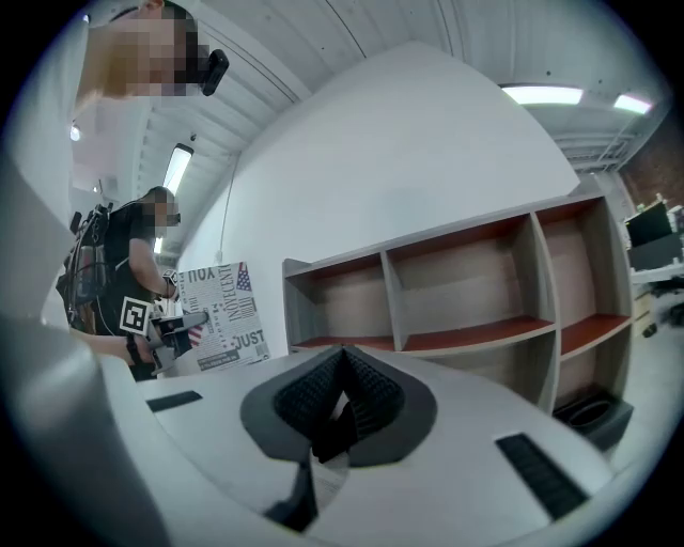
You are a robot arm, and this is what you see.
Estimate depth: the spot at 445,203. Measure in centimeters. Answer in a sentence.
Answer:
The camera is separated from the spot at 445,203 by 40.7 centimeters.
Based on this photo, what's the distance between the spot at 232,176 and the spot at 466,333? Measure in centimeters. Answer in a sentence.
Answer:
The spot at 232,176 and the spot at 466,333 are 222.5 centimeters apart.
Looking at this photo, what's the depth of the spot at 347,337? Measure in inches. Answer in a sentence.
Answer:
The spot at 347,337 sits 19.4 inches from the camera.
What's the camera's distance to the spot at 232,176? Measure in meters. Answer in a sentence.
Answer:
The distance between the lens and the spot at 232,176 is 1.441 meters.
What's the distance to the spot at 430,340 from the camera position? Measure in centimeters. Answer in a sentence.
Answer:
The camera sees the spot at 430,340 at a depth of 31.9 centimeters.
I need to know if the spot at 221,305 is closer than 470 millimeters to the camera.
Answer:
yes
